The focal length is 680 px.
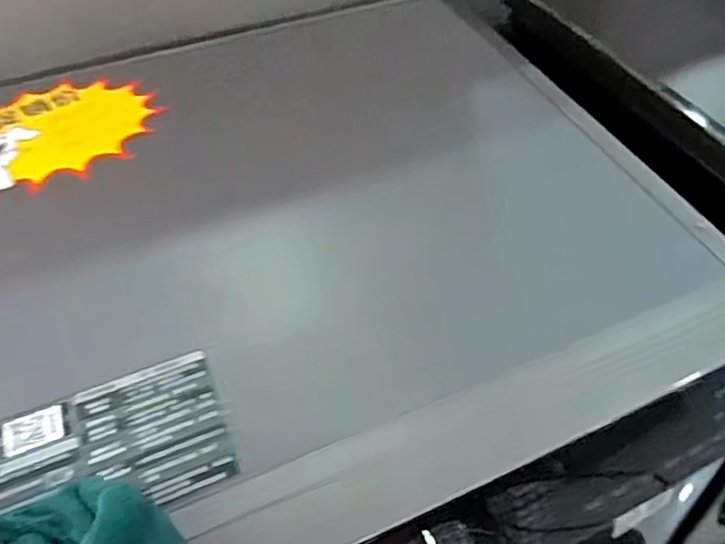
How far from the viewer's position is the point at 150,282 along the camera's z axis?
1.923 feet

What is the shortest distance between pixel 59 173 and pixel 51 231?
0.06 m

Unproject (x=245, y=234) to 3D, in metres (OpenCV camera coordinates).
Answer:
(-0.104, -0.037, 0.626)

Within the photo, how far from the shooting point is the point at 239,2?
30.60 inches

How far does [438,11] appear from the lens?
743mm

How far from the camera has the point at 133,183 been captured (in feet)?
1.95

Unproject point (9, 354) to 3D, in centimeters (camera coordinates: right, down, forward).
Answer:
(-25.2, 5.7, 51.4)

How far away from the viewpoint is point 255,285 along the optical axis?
622 millimetres

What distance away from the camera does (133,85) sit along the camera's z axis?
67.3cm

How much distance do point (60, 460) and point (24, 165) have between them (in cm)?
29.4

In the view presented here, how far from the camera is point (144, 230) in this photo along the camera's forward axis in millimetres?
592

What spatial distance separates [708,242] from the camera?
499 millimetres

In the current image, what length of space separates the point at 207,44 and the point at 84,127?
0.16 m

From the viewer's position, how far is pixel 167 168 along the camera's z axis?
1.995ft

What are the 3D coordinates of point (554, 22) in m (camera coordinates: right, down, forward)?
(0.211, -0.274, 0.711)
